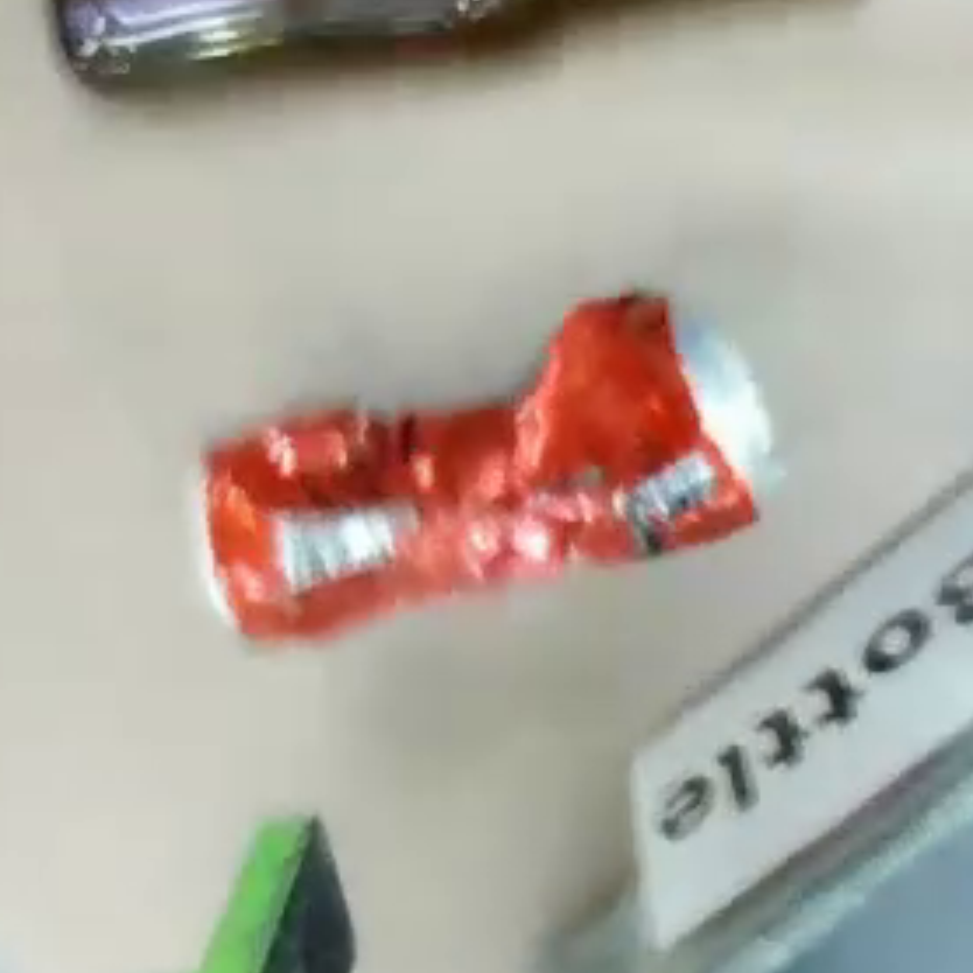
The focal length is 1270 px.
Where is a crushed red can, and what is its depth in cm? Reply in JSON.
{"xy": [348, 516], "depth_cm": 27.5}
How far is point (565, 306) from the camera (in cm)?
30.6
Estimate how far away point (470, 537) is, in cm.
27.1
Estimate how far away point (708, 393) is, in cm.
25.4
